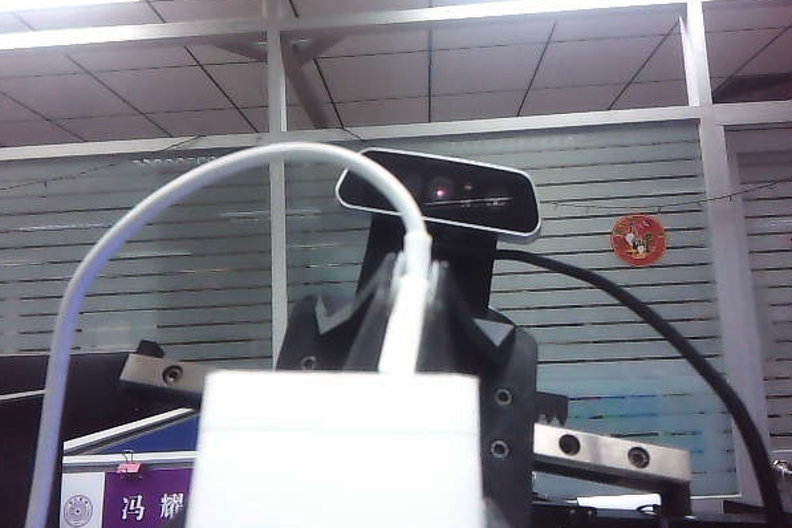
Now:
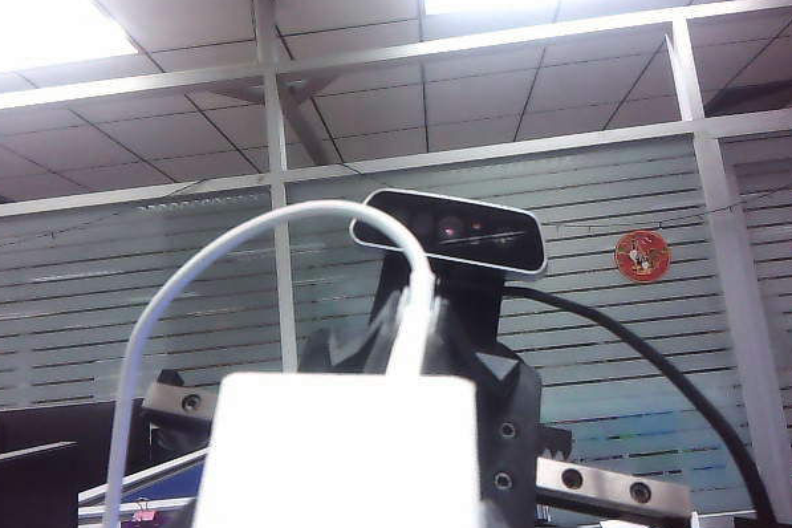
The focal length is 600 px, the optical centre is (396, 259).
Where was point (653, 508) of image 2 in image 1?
moved
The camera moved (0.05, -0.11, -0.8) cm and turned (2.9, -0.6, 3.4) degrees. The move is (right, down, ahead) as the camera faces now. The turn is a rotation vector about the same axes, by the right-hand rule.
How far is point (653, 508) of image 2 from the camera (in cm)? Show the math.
In image 1: it moved, so can't triangulate
Depth by eye ≈ 18.2 cm
